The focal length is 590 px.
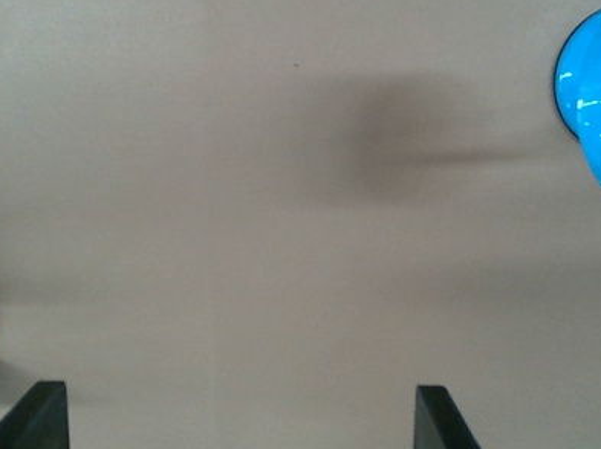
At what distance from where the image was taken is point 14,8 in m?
0.530

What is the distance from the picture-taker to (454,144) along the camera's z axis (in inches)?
22.20

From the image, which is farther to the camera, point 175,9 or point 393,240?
point 393,240

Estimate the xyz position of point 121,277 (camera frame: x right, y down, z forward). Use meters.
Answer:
(-0.181, 0.053, 0.597)

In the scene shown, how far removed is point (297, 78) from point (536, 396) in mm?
408

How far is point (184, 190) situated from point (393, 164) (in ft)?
0.670

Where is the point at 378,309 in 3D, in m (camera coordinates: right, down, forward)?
(0.078, 0.085, 0.606)

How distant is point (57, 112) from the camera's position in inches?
21.86

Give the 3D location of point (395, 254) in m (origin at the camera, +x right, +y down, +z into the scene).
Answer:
(0.093, 0.029, 0.591)

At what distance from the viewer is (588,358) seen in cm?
61.8

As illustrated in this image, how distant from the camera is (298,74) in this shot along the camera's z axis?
547mm

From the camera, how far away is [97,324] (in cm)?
61.0

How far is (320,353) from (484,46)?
0.341 m

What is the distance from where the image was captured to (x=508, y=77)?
1.798ft

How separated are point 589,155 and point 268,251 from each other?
323 mm

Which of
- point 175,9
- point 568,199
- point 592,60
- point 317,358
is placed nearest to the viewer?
point 592,60

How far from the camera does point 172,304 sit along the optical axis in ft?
1.983

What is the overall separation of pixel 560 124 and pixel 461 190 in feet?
0.364

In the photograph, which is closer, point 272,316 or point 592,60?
point 592,60

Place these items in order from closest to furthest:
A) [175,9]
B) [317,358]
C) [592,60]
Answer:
[592,60]
[175,9]
[317,358]

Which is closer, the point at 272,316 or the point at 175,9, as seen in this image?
the point at 175,9

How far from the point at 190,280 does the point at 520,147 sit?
0.347m

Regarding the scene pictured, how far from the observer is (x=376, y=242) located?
58.8 cm
